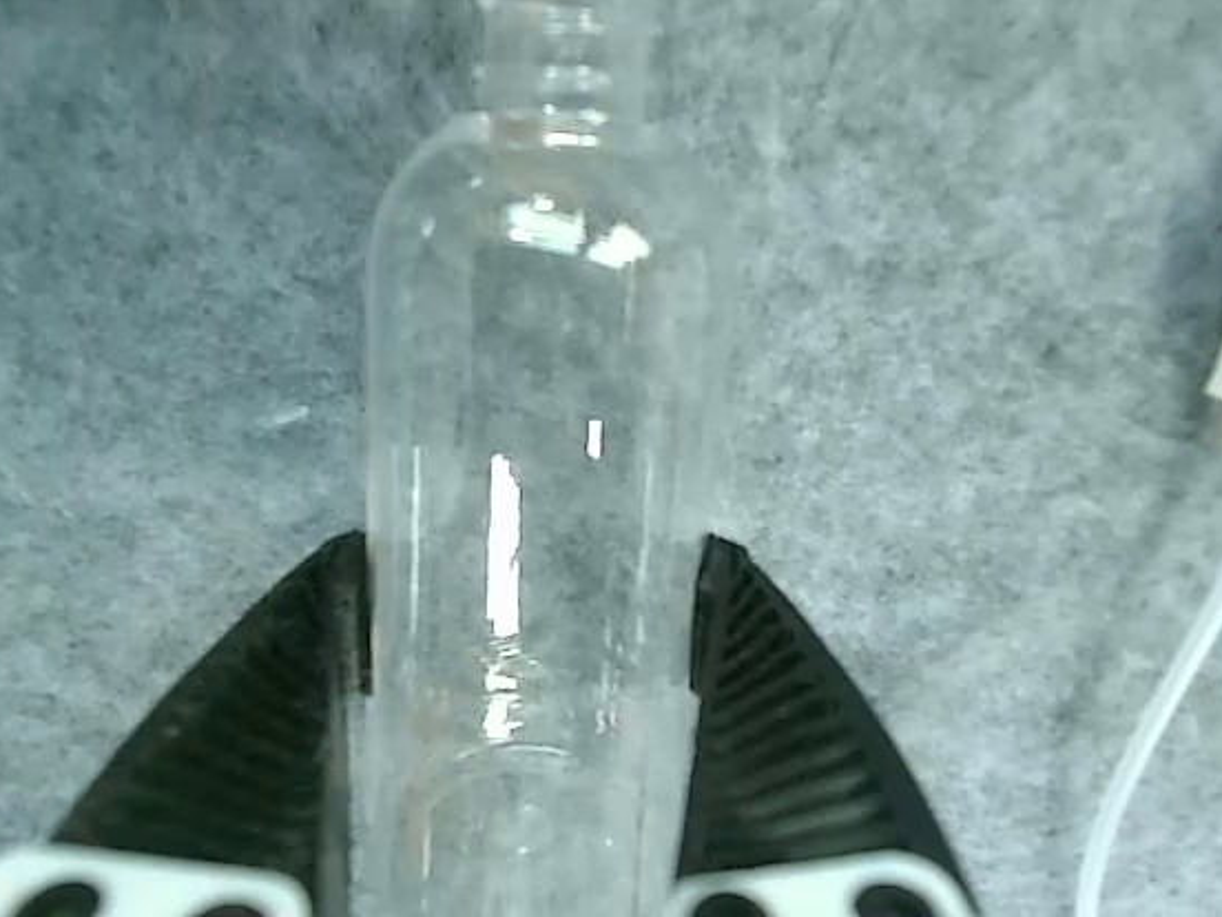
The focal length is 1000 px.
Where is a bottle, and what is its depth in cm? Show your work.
Position in the image: (539, 302)
Edge pixels: (367, 431), (704, 438)
Span in the image = √((704 − 367)² + (438 − 431)²) = 337 px
True span ≈ 4.4 cm
Depth = focal length × true span ÷ span in the image = 1000 × 4.4 ÷ 337 = 13.1 cm
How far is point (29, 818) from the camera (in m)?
0.153
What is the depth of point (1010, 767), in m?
0.149
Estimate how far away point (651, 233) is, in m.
0.118
